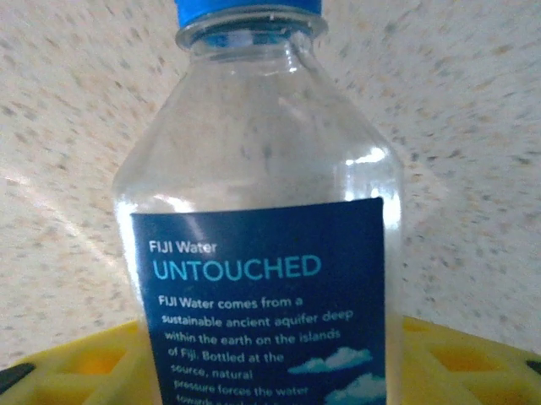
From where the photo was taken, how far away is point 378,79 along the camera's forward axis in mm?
129

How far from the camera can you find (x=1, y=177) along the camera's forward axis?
0.141 m

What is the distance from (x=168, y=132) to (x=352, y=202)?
0.117 feet

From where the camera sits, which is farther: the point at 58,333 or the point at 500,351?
the point at 58,333

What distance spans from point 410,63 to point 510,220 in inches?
2.94

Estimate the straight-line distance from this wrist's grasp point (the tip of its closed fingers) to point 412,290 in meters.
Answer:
0.072

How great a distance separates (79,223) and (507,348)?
0.152 meters

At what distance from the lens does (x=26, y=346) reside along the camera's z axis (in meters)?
0.148

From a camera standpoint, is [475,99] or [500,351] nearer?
[500,351]

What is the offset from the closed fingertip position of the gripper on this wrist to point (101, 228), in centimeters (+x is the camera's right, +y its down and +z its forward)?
(-7.4, -2.5, 4.8)

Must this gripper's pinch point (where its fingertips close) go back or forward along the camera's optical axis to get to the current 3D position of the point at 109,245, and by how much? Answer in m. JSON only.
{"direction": "forward", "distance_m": 0.048}

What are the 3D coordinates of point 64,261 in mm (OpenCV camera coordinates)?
(-90, 24, 143)

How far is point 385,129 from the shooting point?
13.1cm

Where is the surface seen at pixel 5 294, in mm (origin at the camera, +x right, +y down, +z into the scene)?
(-119, 39, 146)

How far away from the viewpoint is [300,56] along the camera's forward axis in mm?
69

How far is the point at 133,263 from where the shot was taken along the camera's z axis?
0.058 m

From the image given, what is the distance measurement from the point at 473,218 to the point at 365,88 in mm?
68

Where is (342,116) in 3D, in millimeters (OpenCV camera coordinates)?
(14, -17, 64)

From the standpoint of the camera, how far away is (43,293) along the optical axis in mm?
145

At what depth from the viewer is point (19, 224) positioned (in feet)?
0.467

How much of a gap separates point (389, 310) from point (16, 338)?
16.8 centimetres

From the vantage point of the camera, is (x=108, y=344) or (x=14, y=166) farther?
(x=14, y=166)

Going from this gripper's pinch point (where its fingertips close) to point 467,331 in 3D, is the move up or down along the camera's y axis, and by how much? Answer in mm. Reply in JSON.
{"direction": "down", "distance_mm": 18}

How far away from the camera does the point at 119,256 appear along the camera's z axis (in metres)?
0.142
